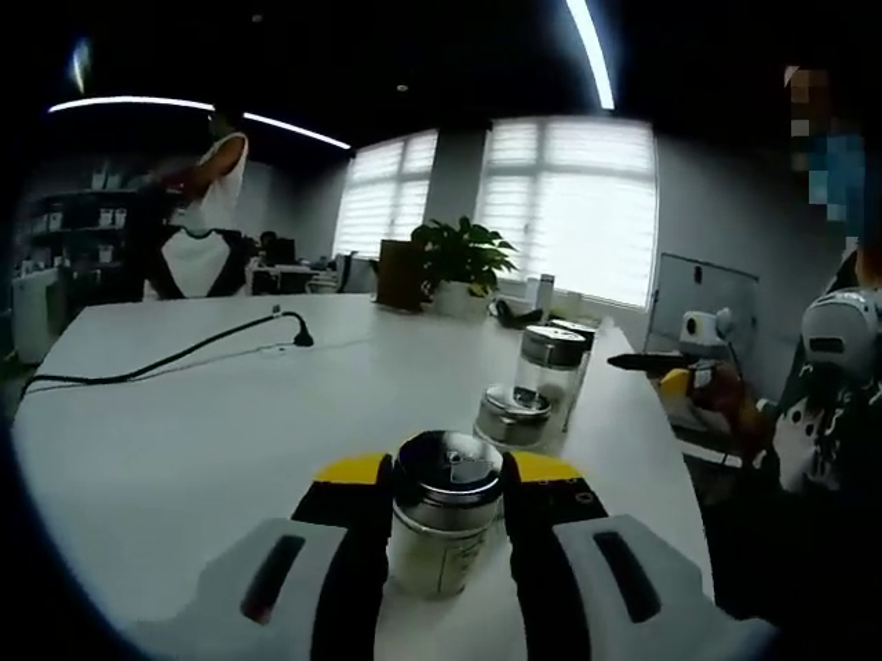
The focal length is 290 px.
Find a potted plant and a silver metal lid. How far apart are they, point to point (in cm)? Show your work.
Potted plant: at (463, 255), depth ≈ 99.0 cm
Silver metal lid: at (553, 347), depth ≈ 22.2 cm
Difference in the image plane ≈ 27.0 cm
Depth difference = 99.0 − 22.2 = 76.8 cm
Straight-line distance = √(difference in the image plane² + depth difference²) = √(27.0² + 76.8²) = 81.4 cm
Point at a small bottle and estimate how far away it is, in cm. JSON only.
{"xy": [445, 471], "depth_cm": 10.7}
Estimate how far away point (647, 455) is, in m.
0.26
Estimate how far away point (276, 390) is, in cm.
29.4
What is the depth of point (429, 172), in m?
3.14
